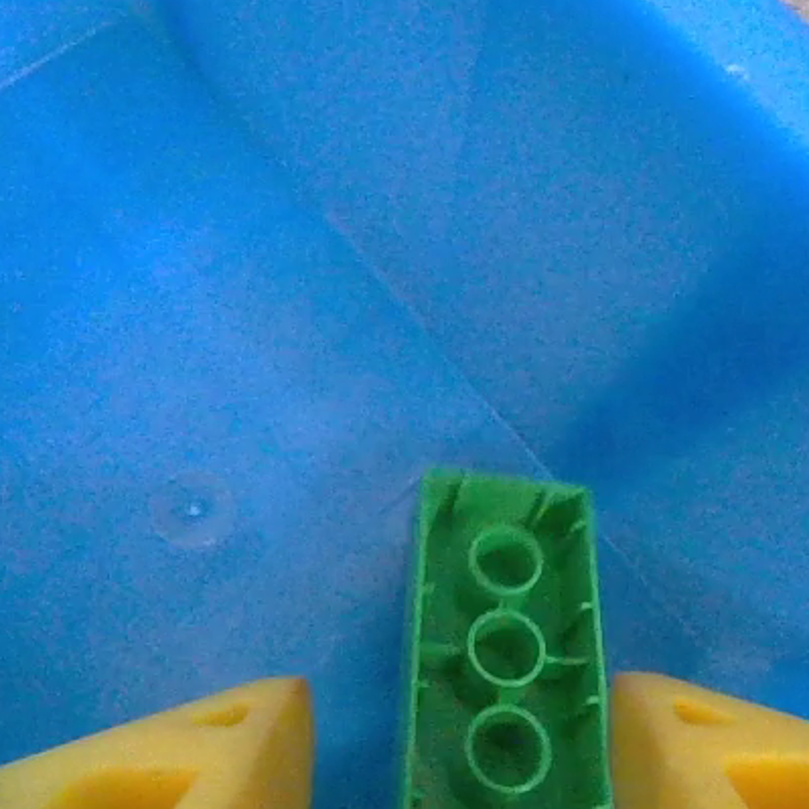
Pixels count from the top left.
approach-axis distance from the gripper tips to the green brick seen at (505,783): 1.4 centimetres.
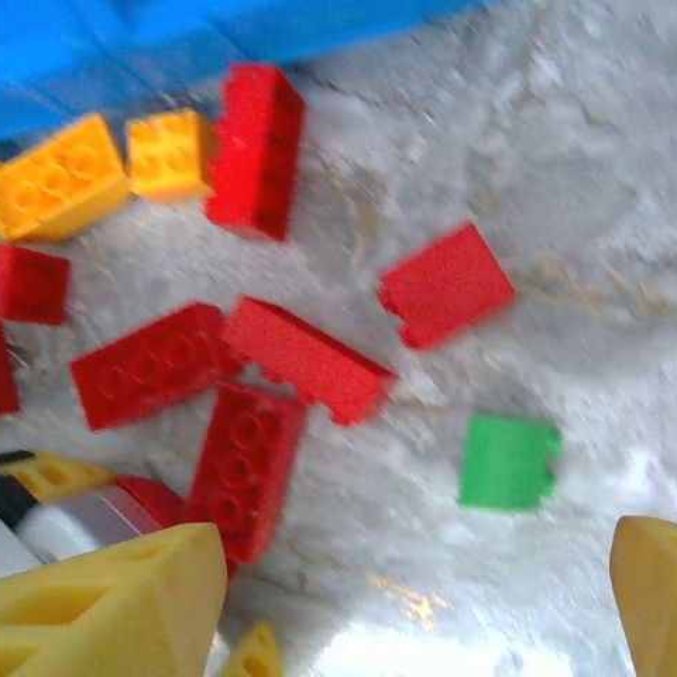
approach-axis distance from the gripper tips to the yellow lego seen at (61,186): 17.8 centimetres.
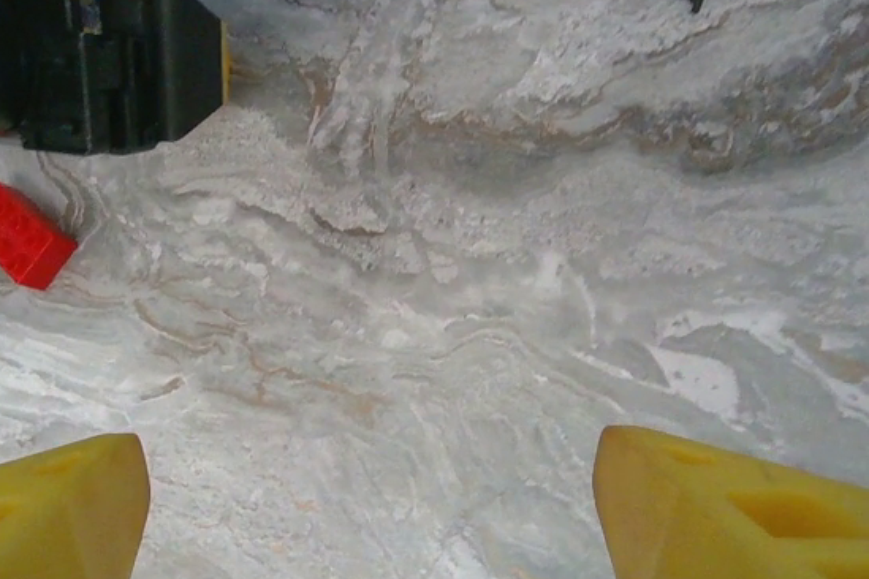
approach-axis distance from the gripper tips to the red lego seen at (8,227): 23.0 centimetres.
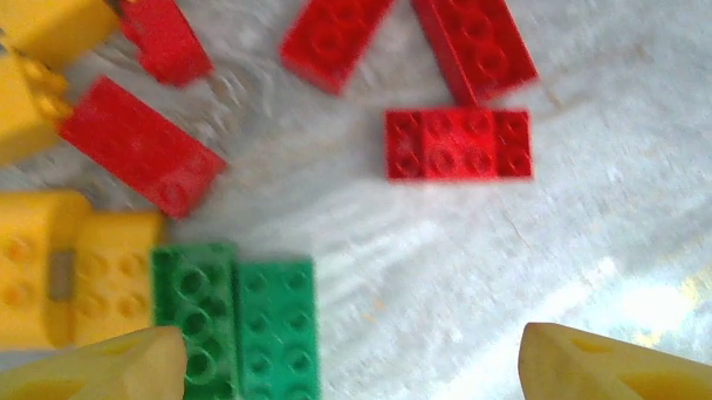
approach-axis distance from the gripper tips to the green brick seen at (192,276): 8.2 centimetres.
